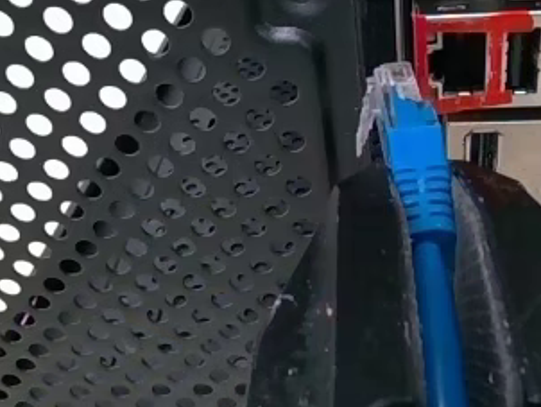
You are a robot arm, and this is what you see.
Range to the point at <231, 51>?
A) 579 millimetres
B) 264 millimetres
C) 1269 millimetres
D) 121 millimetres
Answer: D) 121 millimetres
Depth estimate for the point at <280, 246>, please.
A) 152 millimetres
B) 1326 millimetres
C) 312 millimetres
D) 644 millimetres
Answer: A) 152 millimetres
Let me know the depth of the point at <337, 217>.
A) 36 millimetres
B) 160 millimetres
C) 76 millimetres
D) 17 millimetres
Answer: C) 76 millimetres
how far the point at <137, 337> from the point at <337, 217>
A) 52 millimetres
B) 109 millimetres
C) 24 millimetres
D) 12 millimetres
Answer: B) 109 millimetres
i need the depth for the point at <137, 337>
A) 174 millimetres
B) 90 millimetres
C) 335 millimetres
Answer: A) 174 millimetres
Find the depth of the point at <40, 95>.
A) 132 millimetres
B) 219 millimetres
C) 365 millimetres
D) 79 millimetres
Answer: A) 132 millimetres
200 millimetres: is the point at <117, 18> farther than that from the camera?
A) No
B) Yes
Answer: A) No
